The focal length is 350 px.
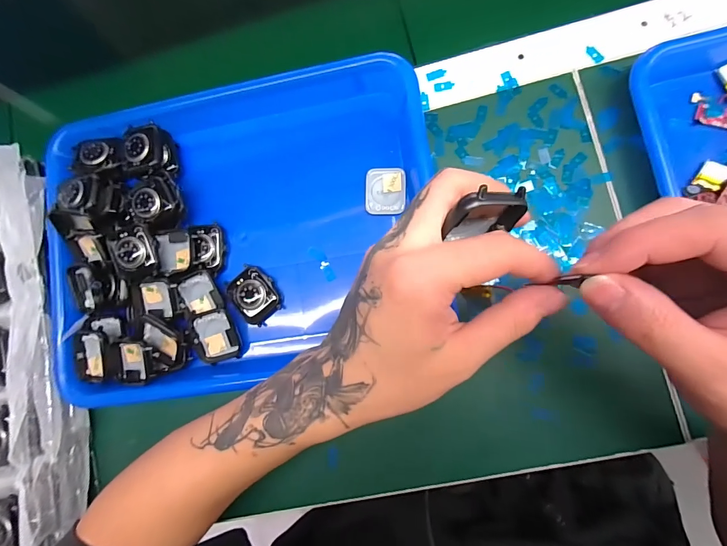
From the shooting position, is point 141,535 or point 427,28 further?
point 427,28

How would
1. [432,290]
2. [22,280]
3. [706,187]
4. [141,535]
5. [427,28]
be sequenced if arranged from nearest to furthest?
[432,290] → [141,535] → [706,187] → [22,280] → [427,28]

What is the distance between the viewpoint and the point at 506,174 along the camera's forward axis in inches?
11.36

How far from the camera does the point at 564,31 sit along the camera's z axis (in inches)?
11.51

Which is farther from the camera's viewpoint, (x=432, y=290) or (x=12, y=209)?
(x=12, y=209)

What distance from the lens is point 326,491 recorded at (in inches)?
11.21

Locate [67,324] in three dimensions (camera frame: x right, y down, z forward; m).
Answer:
(-0.257, 0.045, 0.302)

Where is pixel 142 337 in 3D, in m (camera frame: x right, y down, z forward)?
(-0.186, 0.054, 0.292)

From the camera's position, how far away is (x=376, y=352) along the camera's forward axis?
0.153 metres

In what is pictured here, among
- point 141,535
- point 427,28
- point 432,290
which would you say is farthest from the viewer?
point 427,28

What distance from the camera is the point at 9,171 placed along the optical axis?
288mm

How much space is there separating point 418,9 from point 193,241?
45.0 cm

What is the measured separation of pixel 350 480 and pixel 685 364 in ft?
0.816

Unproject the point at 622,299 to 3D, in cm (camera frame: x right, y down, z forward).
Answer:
(10.3, 1.0, 13.9)

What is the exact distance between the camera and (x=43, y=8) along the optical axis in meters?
0.886

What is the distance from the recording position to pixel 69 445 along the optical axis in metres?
0.292

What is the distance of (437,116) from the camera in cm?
29.9

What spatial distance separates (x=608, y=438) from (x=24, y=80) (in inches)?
50.59

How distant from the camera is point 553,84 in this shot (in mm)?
289

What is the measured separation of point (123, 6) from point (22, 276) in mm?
1903

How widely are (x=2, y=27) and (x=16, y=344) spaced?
0.923 m

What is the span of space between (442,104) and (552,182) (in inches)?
4.45
